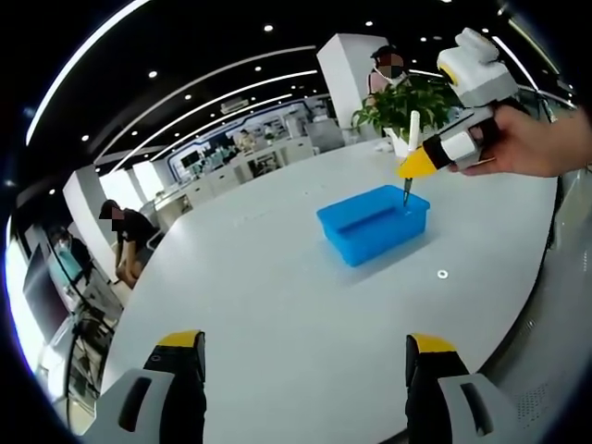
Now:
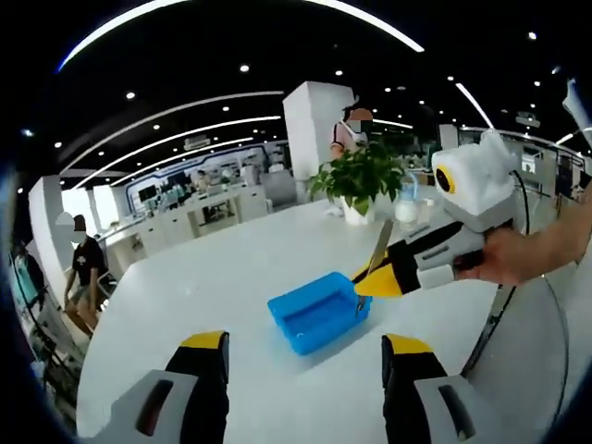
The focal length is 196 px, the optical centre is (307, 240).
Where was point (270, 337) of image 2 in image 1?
[320, 251]
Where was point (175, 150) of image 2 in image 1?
[212, 115]
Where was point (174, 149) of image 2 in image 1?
[211, 114]
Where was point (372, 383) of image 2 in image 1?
[433, 298]
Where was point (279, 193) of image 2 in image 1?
[326, 141]
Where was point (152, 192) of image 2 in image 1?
[194, 158]
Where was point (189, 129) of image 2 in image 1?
[223, 93]
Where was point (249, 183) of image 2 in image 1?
[294, 135]
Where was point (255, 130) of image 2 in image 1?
[293, 87]
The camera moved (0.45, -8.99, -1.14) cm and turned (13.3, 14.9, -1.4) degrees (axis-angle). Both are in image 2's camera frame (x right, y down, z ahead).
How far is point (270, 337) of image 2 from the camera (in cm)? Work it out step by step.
Same point in image 1: (320, 251)
Lens distortion: too large to triangulate
Estimated depth ≈ 34.4 cm
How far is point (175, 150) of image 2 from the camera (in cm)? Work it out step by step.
Same point in image 1: (212, 115)
Lens distortion: too large to triangulate
Estimated depth ≈ 398.0 cm
